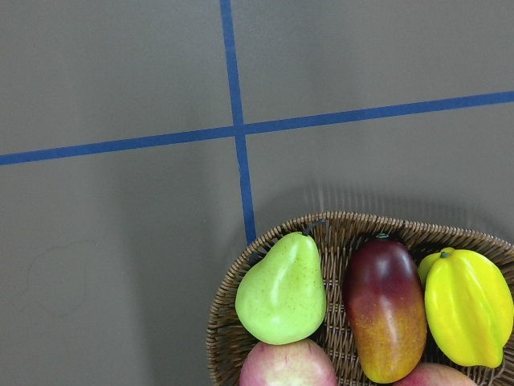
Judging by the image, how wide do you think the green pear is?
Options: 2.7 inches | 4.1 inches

2.7 inches

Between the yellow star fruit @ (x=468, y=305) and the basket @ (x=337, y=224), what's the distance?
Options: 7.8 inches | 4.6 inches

4.6 inches

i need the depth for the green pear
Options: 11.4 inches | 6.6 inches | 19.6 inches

11.4 inches

